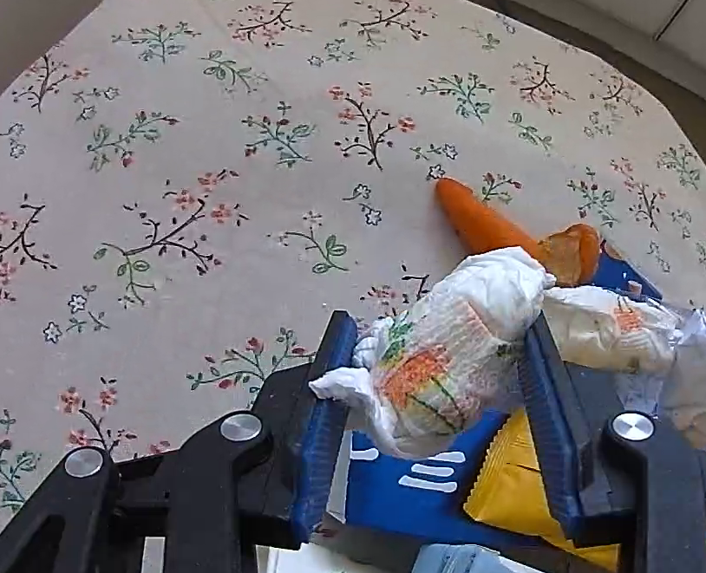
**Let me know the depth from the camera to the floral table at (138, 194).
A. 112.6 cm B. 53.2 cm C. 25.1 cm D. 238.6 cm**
C

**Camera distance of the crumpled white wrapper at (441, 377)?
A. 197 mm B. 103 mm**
B

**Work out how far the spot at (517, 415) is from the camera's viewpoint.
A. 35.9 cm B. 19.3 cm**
B

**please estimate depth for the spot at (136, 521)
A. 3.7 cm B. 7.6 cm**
B

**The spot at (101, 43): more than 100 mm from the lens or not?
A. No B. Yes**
B

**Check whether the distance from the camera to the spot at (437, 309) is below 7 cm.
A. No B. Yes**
A

